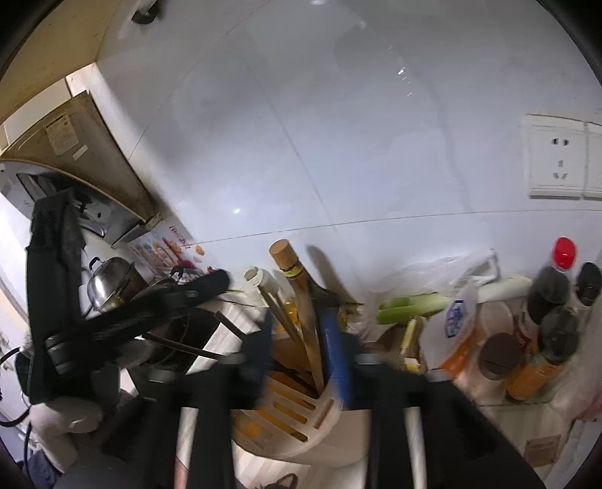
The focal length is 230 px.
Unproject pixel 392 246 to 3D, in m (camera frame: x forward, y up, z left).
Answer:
(0.271, 0.013, -0.106)

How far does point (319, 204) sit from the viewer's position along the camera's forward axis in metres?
0.279

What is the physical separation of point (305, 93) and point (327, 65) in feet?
0.125

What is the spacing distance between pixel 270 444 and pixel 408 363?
0.565 ft

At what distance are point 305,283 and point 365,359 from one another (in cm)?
27.8

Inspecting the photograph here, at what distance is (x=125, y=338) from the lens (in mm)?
96

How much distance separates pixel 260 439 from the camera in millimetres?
165

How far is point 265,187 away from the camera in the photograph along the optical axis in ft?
0.986

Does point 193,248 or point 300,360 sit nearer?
point 300,360

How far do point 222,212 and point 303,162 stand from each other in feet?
0.679

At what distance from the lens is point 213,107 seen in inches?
9.35

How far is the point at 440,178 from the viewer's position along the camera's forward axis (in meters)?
0.184

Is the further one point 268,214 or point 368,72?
point 268,214

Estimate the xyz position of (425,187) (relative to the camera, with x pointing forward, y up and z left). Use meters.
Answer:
(0.199, 0.068, -0.118)

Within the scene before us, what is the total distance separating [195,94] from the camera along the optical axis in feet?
0.755

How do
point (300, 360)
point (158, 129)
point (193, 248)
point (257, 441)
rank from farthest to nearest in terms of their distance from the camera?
1. point (193, 248)
2. point (158, 129)
3. point (300, 360)
4. point (257, 441)

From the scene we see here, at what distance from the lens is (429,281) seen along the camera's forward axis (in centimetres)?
26.2

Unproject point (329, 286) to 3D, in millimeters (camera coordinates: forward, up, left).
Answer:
(388, -49, -40)

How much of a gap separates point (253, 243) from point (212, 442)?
38.2 centimetres

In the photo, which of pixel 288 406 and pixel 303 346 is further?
pixel 303 346

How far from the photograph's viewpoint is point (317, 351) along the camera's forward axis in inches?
8.94

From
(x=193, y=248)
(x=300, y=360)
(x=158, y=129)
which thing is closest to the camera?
(x=300, y=360)

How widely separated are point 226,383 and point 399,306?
0.271 m
